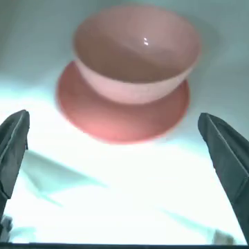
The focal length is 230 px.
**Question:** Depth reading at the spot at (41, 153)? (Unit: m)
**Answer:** 0.248 m.

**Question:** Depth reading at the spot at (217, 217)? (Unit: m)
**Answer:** 0.219 m.

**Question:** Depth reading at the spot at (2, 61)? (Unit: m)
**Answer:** 0.333 m.

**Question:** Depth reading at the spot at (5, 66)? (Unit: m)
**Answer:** 0.327 m.

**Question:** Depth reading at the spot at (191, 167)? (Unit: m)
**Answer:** 0.247 m.

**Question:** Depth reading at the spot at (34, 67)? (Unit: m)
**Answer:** 0.329 m.

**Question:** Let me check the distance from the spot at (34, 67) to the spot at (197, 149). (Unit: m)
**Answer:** 0.255 m.

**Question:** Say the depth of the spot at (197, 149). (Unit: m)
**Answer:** 0.260 m.

